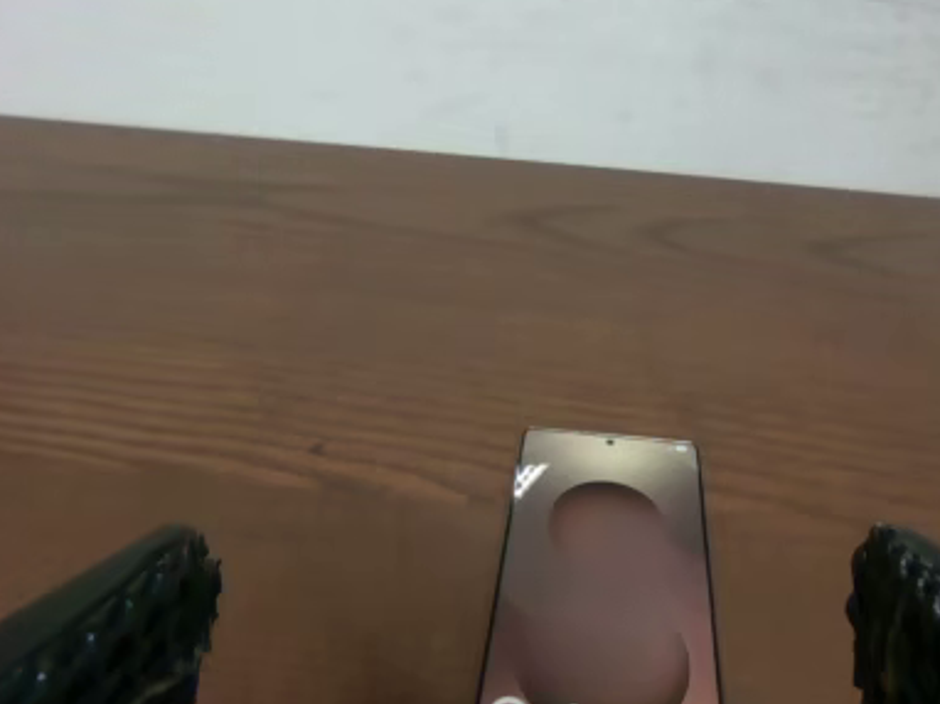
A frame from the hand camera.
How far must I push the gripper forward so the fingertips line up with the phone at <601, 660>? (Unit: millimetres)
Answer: 106 millimetres
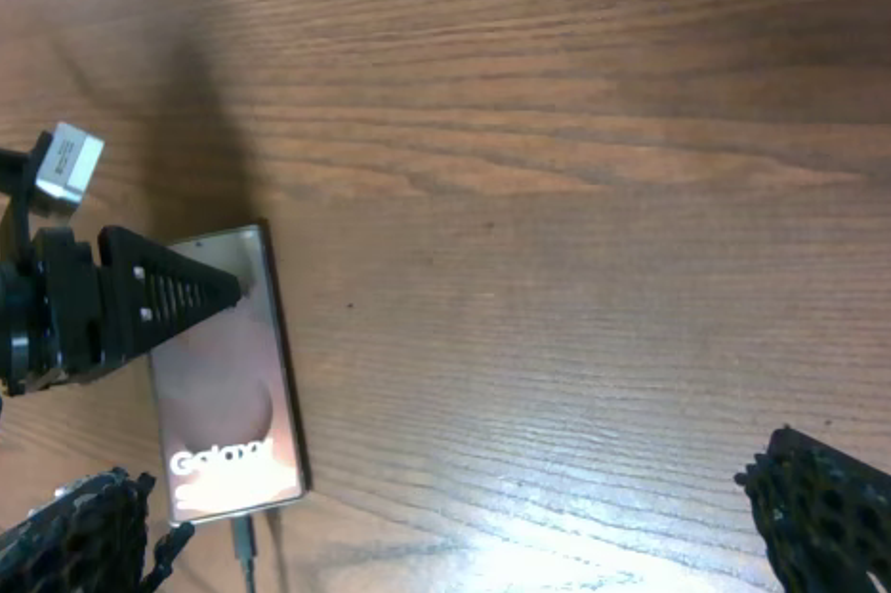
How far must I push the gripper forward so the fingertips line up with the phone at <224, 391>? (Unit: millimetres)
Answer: 238 millimetres
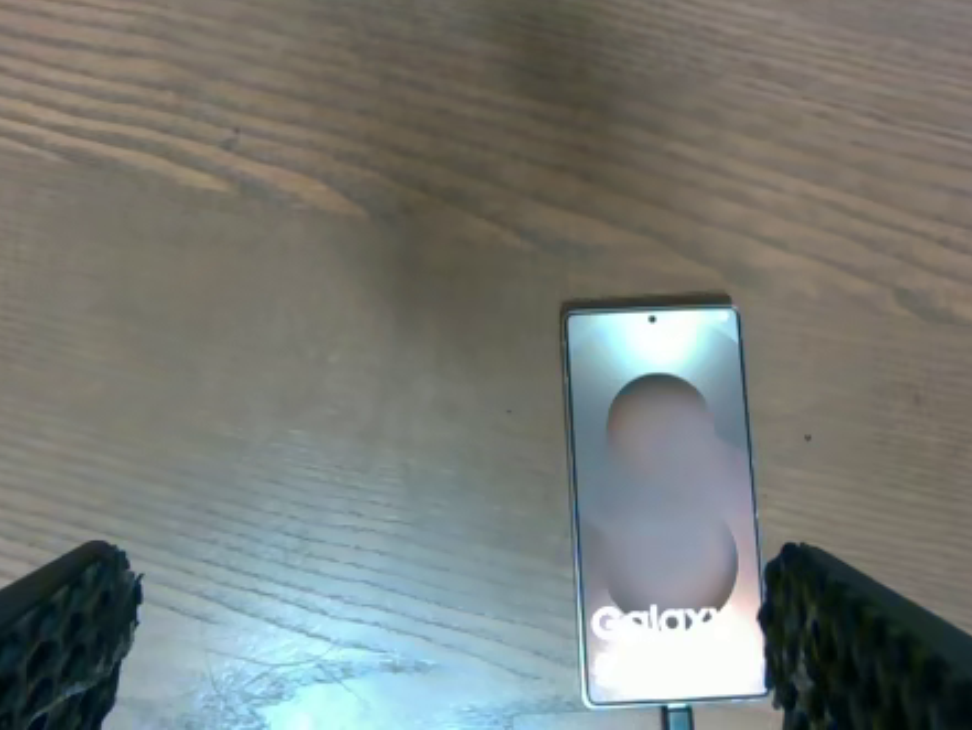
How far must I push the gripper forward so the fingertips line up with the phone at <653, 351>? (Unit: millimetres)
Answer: 199 millimetres
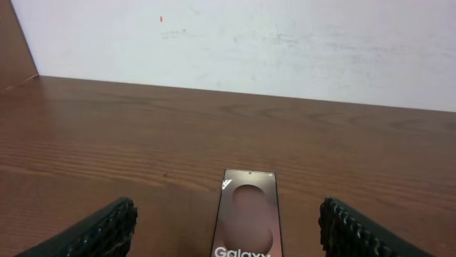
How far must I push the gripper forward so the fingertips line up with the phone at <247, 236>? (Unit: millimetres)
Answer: 106 millimetres
